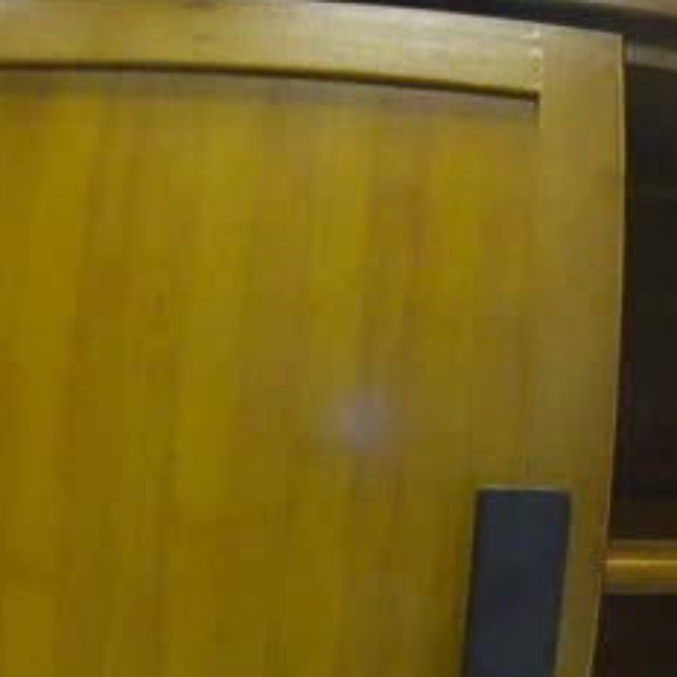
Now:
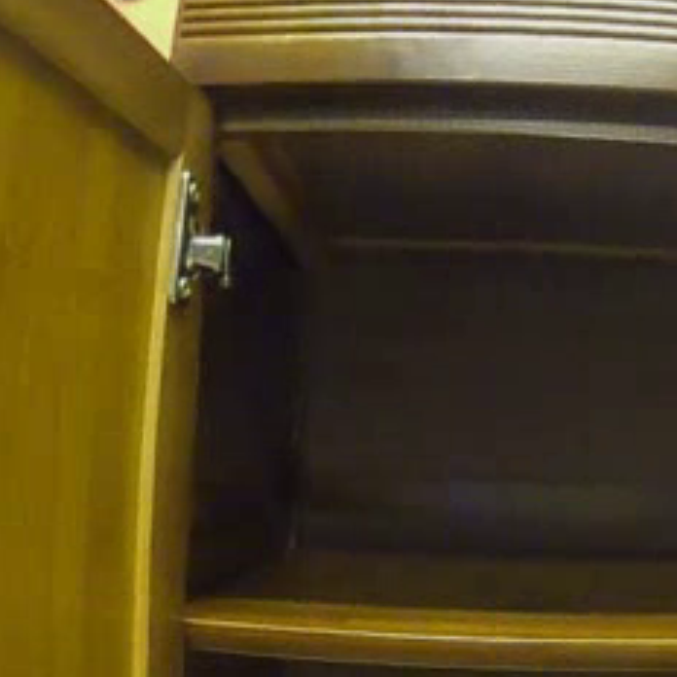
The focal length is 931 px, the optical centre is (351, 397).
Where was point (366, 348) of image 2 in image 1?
hidden
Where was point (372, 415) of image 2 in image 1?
hidden
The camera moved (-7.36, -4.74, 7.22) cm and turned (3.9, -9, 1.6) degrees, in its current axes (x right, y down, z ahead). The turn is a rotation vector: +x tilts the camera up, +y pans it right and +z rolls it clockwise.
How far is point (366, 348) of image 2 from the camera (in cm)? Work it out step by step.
Same point in image 1: hidden, so can't triangulate
Depth ≈ 64.7 cm
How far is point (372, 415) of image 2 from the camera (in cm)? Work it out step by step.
Same point in image 1: hidden, so can't triangulate
Depth ≈ 64.9 cm
